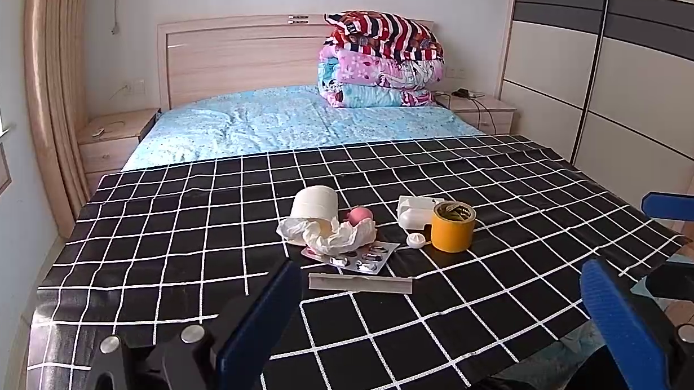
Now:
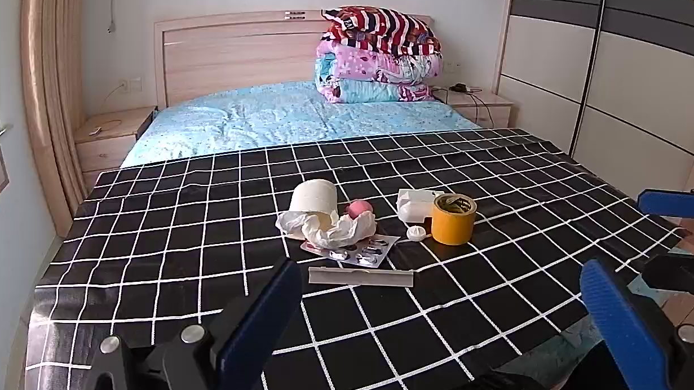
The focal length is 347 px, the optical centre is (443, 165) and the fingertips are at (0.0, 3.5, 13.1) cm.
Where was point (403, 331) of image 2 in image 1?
[402, 337]
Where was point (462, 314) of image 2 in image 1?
[460, 321]
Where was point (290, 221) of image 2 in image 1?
[291, 227]
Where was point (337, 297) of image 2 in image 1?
[336, 303]
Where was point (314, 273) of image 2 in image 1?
[315, 279]
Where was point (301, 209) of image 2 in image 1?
[302, 216]
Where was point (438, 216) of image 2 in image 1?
[438, 223]
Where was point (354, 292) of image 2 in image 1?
[354, 298]
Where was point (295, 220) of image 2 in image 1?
[296, 227]
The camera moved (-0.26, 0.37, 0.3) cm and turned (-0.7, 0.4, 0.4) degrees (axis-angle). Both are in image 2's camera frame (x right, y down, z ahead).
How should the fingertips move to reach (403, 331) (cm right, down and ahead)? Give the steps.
In image 1: (402, 337)
Lens distortion: too large to triangulate
Depth ≈ 25.6 cm
Right of the camera ≈ -3.2 cm
Down from the camera ≈ 13.4 cm
From the fingertips = (right, down, depth) − fingertips = (-3.2, 13.4, 25.6) − (0.0, 3.5, 13.1) = (-3.2, 9.9, 12.5) cm
Between the fingers? no
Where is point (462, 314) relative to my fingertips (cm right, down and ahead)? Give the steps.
In image 1: (460, 321)
Lens distortion: small
With the camera's turn undone = (460, 321) rotated by (0.7, -0.4, -0.4) degrees = (459, 316)
Parallax in x = 459 − 462 = -3 px, too small to triangulate
Depth ≈ 28.0 cm
Right of the camera ≈ 1.6 cm
Down from the camera ≈ 12.9 cm
From the fingertips = (right, down, depth) − fingertips = (1.6, 12.9, 28.0) − (0.0, 3.5, 13.1) = (1.6, 9.4, 14.9) cm
Between the fingers? no
